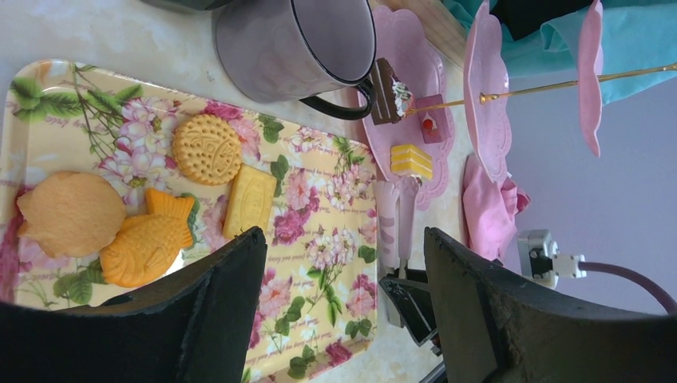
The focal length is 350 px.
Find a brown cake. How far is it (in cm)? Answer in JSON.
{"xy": [393, 101], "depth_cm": 37.7}
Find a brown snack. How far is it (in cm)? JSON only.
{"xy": [207, 149], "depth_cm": 22.8}
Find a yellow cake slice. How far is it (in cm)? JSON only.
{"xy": [409, 159], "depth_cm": 41.1}
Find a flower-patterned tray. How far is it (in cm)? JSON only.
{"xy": [93, 120], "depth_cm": 18.8}
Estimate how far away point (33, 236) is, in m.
0.156
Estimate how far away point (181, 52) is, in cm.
23.2
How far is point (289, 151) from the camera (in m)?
0.300
